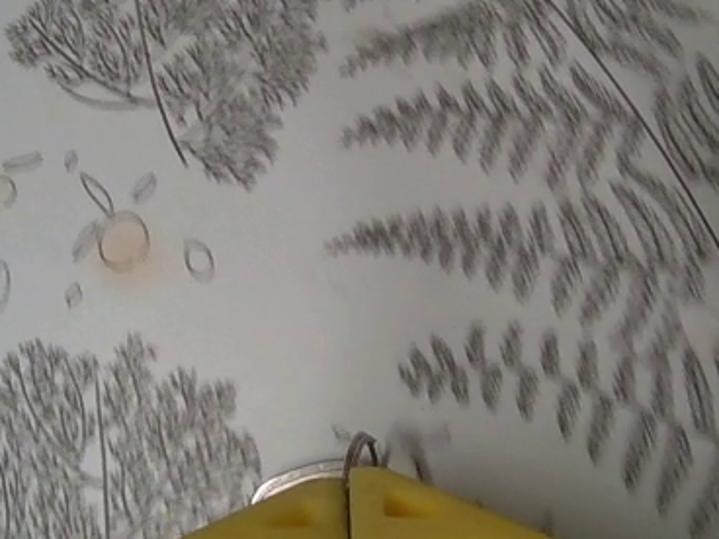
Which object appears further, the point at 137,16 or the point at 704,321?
the point at 137,16

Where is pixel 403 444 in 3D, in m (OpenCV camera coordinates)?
(0.006, 0.025, 0.110)

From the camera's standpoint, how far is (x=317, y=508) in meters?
0.08

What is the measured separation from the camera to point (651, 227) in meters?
0.11

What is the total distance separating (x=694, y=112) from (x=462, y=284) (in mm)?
44

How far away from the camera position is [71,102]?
132mm

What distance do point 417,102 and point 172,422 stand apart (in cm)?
6.3

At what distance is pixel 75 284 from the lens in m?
0.12

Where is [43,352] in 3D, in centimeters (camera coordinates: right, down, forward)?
(-5.1, 1.3, 12.1)

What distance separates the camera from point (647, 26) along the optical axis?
0.394ft

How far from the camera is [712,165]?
11.4 cm

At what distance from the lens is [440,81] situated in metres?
0.12

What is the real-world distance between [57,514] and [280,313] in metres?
0.04

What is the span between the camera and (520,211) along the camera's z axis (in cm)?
11.6

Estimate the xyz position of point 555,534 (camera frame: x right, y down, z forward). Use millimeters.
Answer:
(26, 35, 105)

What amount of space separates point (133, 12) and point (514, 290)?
8.3 cm

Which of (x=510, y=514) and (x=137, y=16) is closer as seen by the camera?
(x=510, y=514)

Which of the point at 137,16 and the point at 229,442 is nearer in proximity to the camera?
the point at 229,442

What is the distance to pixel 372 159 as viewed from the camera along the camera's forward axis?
0.397 ft
